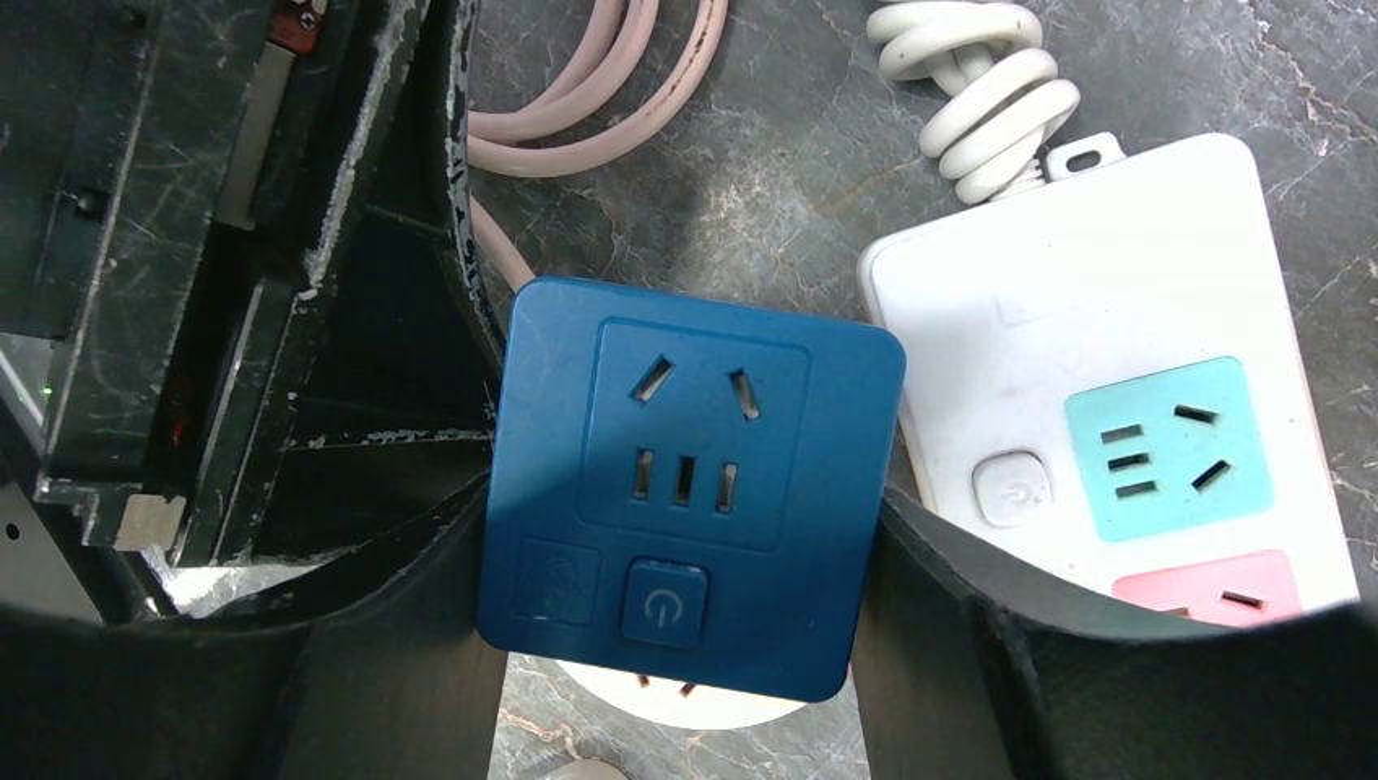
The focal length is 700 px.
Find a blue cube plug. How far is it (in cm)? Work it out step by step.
Location: (696, 413)
Edge pixels: (494, 459), (876, 519)
Size in the image = √((876 − 494)² + (519 − 459)²) = 387 px
Real size ≈ 5.8 cm
Distance from the camera = focal length × real size / size in the image = 700 × 5.8 / 387 = 10.5 cm
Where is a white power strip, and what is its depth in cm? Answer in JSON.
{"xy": [1097, 283], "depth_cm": 14.4}
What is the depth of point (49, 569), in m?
0.246
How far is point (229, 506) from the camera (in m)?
0.108
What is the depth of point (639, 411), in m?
0.104
